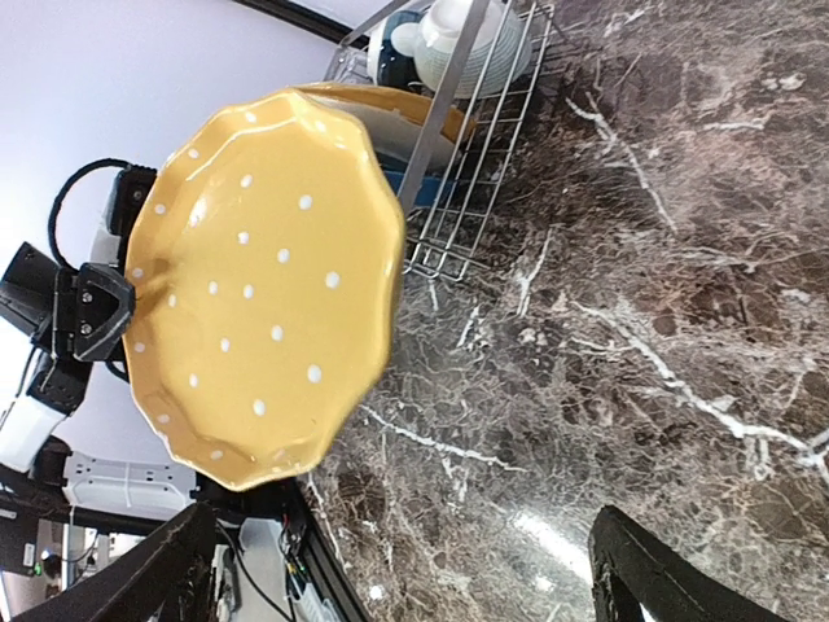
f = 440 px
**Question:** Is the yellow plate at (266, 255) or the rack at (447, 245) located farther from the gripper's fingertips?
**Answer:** The rack.

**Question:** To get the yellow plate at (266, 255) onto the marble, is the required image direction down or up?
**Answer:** Down.

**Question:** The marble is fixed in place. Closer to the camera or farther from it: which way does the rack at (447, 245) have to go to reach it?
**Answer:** Closer.

